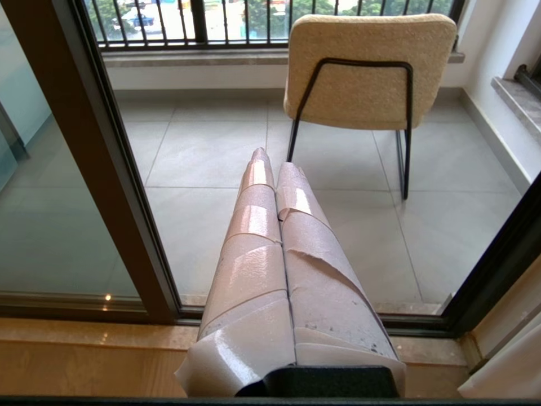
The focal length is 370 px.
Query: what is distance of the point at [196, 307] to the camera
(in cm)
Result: about 134.2cm
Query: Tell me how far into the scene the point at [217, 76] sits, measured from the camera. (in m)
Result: about 2.354m
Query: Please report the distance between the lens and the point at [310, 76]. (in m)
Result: about 1.415m
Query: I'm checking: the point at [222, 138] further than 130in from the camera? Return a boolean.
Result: false
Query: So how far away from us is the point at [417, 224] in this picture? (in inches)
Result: about 65.6in
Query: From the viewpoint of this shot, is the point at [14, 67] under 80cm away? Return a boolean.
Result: true
